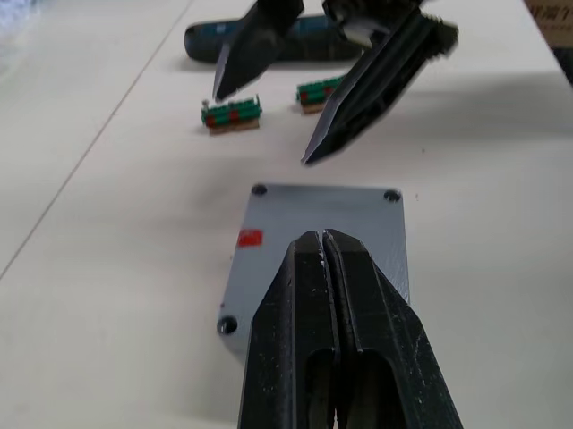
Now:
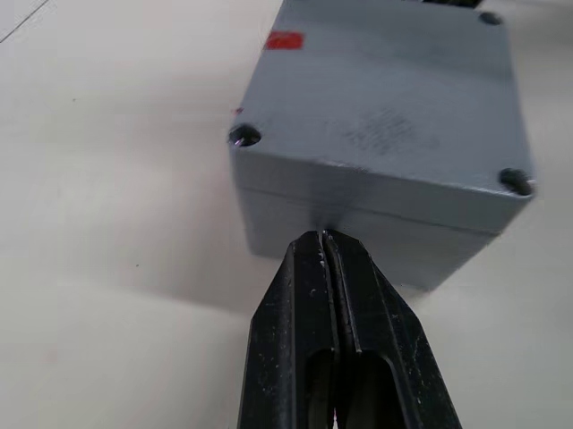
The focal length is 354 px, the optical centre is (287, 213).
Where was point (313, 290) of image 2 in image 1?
on the gripper
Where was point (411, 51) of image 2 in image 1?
hidden
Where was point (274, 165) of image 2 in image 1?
hidden
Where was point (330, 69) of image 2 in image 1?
hidden
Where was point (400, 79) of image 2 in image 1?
hidden
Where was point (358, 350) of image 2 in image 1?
on the gripper
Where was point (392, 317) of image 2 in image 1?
on the gripper
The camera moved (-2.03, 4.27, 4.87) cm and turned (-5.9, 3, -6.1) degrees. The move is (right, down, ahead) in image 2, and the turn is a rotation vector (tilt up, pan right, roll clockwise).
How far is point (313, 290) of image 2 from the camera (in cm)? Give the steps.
In image 1: it moves with the camera, so can't triangulate
Estimated depth ≈ 7.1 cm
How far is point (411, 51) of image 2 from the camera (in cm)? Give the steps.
In image 1: hidden, so can't triangulate
Estimated depth ≈ 9.7 cm
